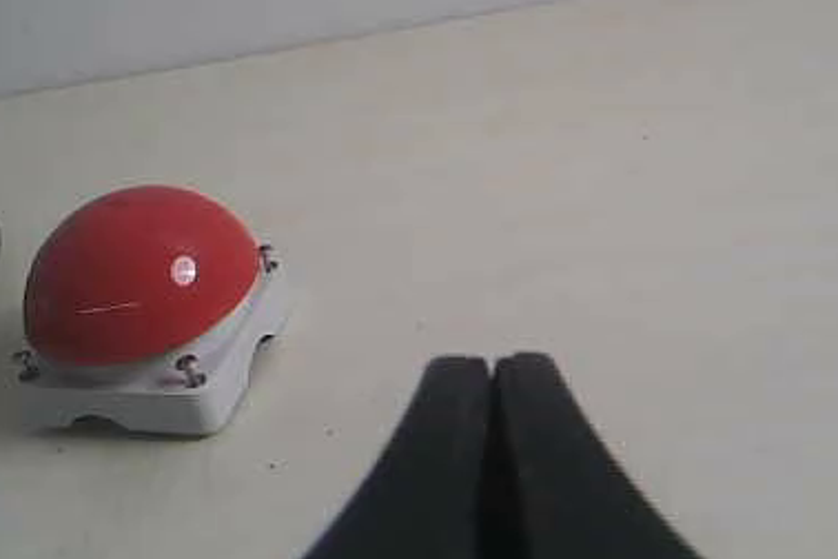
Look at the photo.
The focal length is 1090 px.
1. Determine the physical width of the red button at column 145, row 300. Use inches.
4.0 in
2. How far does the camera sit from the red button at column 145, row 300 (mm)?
403 mm
